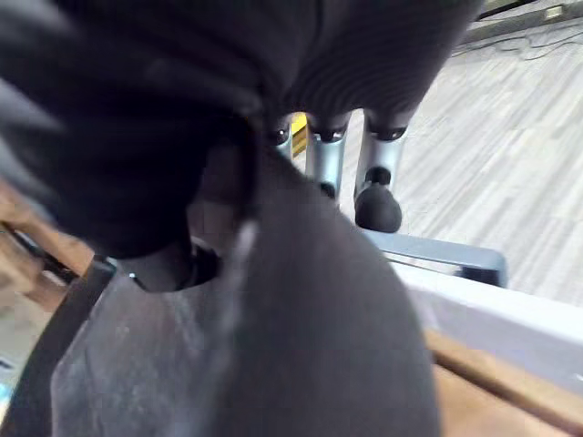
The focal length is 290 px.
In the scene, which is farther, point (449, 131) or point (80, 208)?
point (449, 131)

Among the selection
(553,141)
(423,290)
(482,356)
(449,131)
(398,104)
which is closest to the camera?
(482,356)

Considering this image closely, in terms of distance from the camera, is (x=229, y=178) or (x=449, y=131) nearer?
(x=229, y=178)

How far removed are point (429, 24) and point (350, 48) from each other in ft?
0.066

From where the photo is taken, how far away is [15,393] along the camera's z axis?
0.126 meters

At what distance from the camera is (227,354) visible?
7.9cm

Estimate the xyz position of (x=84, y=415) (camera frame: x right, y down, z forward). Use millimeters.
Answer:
(-99, 93, 144)

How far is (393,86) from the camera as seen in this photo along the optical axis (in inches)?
3.67

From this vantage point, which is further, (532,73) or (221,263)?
(532,73)

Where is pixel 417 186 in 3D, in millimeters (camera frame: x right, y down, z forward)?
(428, -143, 899)

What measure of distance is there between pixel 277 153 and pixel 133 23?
4.9cm

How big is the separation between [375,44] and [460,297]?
69 mm

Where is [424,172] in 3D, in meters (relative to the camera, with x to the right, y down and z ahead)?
(0.467, -0.192, 0.930)

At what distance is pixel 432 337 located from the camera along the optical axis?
0.205ft

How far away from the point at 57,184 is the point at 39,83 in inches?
0.83

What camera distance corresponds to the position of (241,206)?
88mm

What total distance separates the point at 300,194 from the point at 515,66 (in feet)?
5.165

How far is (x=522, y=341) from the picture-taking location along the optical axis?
6.6cm

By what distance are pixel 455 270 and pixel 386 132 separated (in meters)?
0.078

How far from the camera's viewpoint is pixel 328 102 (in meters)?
0.097

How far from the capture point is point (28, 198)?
6.9 cm

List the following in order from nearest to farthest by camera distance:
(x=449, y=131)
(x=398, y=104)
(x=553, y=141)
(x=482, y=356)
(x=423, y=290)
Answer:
(x=482, y=356) < (x=423, y=290) < (x=398, y=104) < (x=553, y=141) < (x=449, y=131)

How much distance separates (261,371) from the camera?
0.216 feet
